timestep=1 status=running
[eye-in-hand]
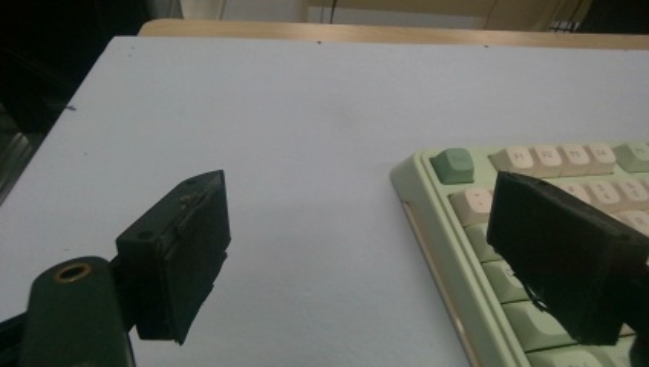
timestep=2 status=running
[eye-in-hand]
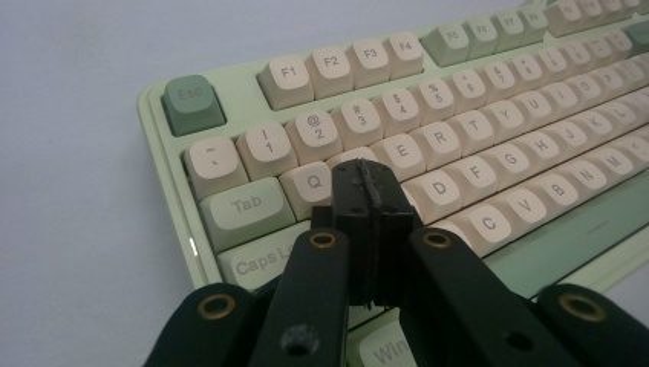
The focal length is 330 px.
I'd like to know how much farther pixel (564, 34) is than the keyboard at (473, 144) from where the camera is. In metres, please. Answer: 0.051 metres.
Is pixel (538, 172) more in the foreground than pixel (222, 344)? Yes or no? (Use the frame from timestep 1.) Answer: No.
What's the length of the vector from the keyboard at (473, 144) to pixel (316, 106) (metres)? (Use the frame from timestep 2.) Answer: 0.066 metres.
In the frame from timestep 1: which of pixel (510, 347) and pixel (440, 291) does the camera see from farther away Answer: Pixel (440, 291).
